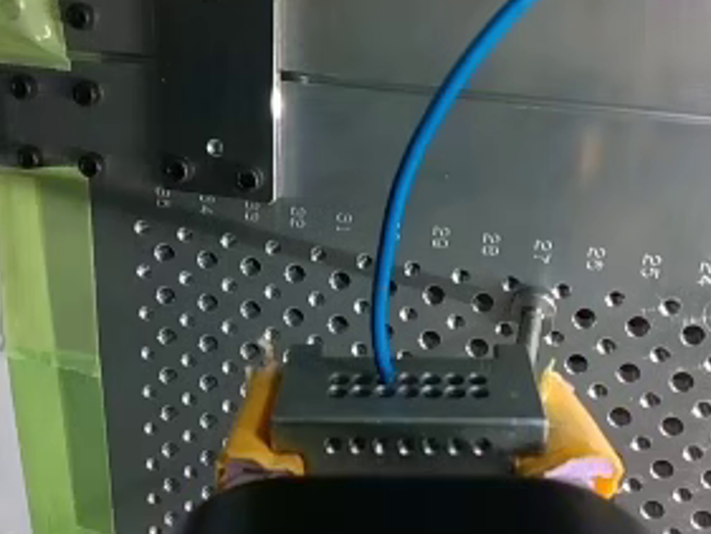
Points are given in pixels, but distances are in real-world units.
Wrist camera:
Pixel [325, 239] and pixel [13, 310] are 6.4 in apart.
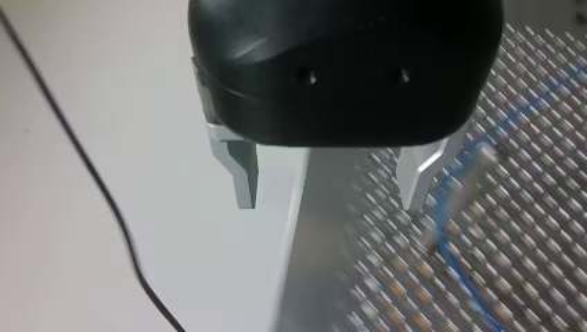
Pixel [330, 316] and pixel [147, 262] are 6.3 in apart.
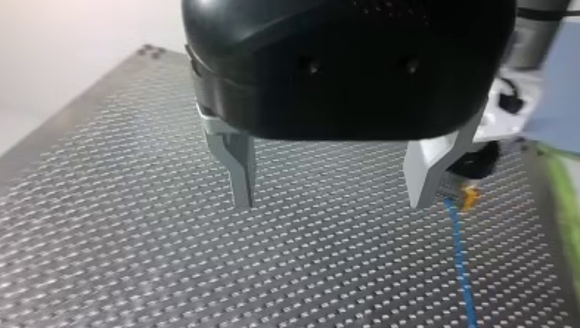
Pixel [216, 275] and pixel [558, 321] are 16.4 in apart.
